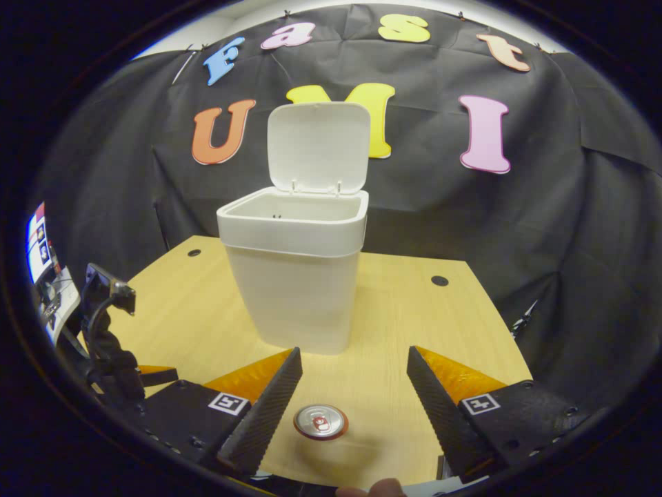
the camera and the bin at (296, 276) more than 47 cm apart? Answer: no
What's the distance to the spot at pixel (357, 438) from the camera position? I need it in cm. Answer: 18.8 cm
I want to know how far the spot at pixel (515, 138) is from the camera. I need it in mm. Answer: 437 mm
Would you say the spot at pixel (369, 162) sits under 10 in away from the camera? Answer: no
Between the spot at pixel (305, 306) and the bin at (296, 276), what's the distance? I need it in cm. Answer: 5.3 cm
